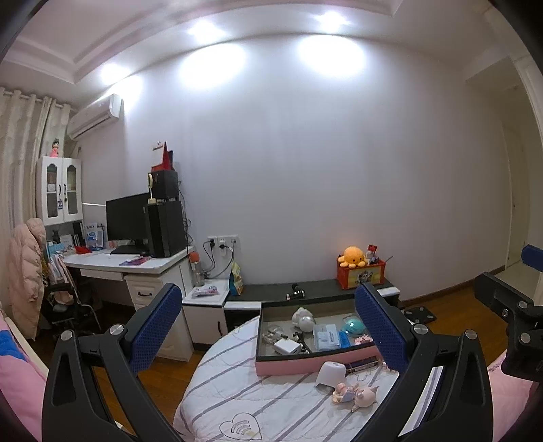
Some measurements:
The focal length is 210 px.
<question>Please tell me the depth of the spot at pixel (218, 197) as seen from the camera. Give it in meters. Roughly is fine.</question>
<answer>About 1.53 meters.</answer>
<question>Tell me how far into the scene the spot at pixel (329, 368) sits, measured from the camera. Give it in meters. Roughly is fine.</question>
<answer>About 0.30 meters.</answer>
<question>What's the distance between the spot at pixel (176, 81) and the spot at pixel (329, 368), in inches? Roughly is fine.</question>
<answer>About 85 inches.</answer>
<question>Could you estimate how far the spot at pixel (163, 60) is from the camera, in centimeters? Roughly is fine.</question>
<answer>About 142 centimeters.</answer>
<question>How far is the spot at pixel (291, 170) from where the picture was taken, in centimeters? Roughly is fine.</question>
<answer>About 147 centimeters.</answer>
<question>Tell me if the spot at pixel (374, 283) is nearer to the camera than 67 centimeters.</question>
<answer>Nope.</answer>
